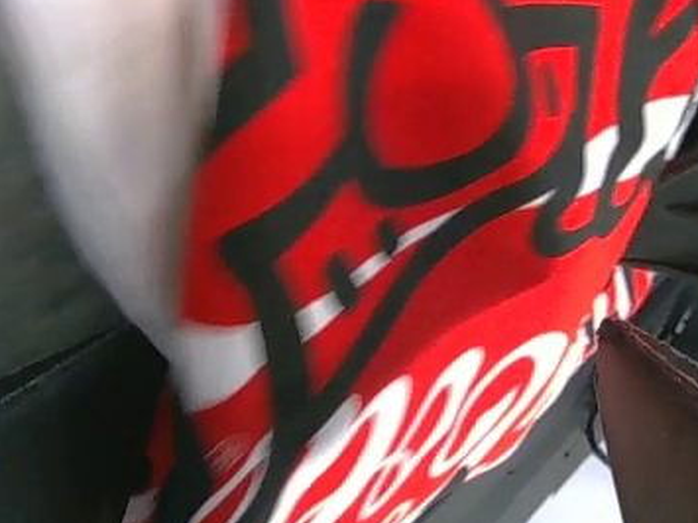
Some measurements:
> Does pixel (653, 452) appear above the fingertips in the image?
no
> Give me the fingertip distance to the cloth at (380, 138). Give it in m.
approximately 0.049 m
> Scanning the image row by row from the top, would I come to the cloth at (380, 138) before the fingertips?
yes
